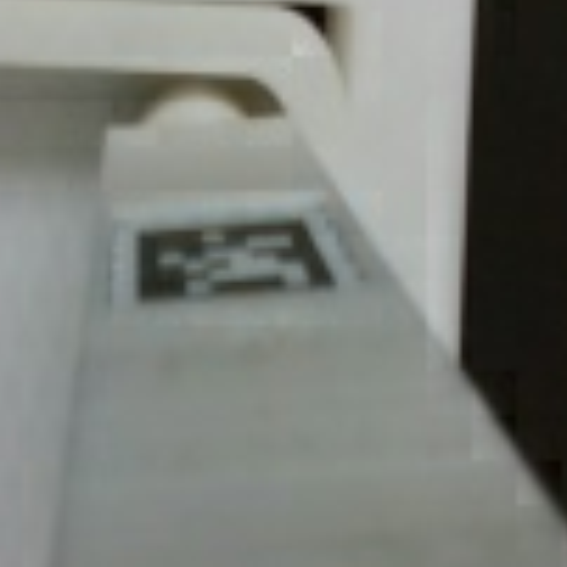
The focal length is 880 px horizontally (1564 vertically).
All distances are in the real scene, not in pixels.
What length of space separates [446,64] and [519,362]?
0.170ft

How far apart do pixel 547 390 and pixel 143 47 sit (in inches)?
3.77

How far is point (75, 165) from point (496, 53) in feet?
0.28

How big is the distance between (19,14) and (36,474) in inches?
2.33

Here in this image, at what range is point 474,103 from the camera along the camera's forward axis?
0.18 meters

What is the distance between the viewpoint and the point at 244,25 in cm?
14.8

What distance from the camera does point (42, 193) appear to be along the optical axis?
0.17 meters

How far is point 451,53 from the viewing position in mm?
152

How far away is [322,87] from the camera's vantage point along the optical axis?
15.0 cm

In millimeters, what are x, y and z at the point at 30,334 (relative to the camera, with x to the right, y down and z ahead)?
(-51, 6, 175)

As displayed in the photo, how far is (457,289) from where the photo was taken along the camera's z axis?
157 millimetres

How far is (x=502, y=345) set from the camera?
188 mm

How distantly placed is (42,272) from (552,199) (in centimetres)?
10.4

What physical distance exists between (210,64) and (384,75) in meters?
0.03

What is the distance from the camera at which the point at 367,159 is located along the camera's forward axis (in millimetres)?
153

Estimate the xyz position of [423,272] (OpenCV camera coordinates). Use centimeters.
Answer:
(2.4, -0.1, 15.6)

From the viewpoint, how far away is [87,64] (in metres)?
0.15

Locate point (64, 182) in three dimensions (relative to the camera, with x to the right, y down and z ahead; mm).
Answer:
(-43, -11, 172)
